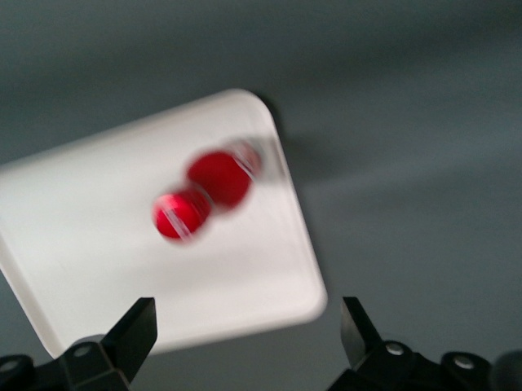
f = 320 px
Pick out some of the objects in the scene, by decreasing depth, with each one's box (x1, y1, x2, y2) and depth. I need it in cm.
- white tray: [0, 90, 326, 357], 37.2 cm
- red plastic bottle: [153, 141, 261, 240], 23.4 cm

